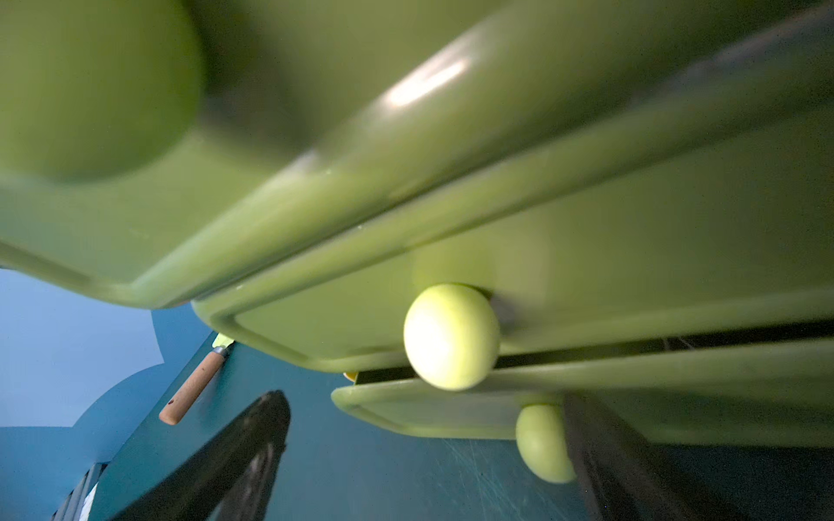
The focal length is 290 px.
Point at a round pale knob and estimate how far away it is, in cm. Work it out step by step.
Pixel: (450, 331)
Endpoints: (404, 337), (499, 337)
Span in the image = 499 − 404 = 95 px
Physical span ≈ 2.2 cm
Distance from the camera = focal length × physical span ÷ span in the image = 290 × 2.2 ÷ 95 = 6.7 cm
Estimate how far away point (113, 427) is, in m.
0.482
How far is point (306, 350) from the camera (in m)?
0.114
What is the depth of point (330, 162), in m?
0.046
